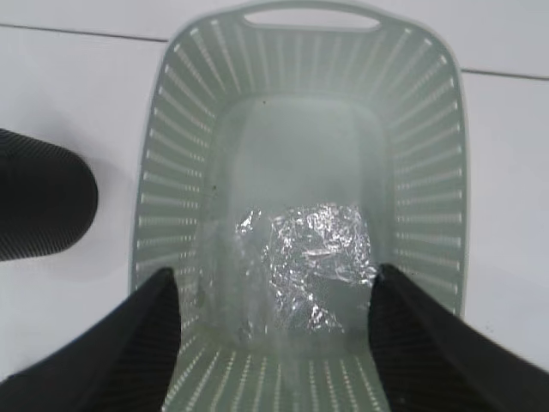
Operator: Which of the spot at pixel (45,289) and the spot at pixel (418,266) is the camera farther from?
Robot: The spot at pixel (45,289)
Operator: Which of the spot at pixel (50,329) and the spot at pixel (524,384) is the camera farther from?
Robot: The spot at pixel (50,329)
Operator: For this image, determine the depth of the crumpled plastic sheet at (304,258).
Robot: 11.1 inches
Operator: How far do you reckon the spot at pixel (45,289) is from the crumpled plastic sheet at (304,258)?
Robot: 7.3 inches
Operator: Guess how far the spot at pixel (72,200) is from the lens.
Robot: 10.6 inches
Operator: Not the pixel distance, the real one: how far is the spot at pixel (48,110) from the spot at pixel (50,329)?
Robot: 6.1 inches
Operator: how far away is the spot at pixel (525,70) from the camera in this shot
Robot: 11.6 inches
